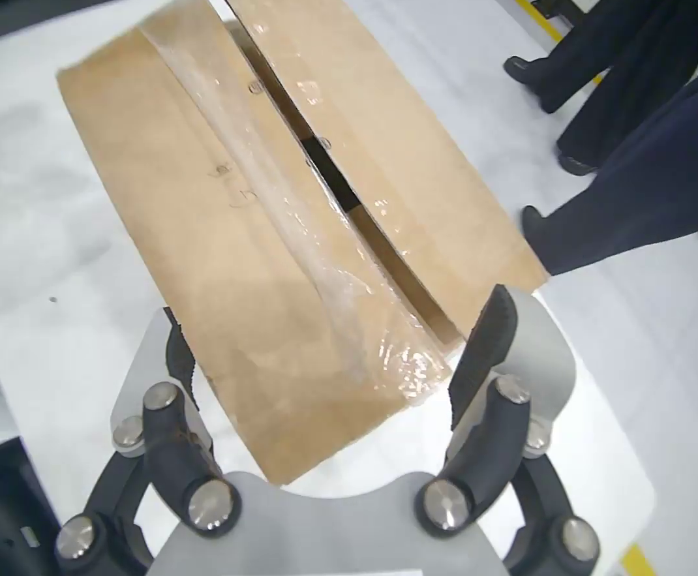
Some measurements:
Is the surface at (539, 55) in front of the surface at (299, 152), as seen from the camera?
No
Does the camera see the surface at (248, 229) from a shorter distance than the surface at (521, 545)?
No
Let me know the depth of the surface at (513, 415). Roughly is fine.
0.07 metres
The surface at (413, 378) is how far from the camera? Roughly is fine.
0.19 metres
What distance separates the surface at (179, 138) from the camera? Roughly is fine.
0.19 metres
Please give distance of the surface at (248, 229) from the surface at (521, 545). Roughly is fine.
0.18 metres
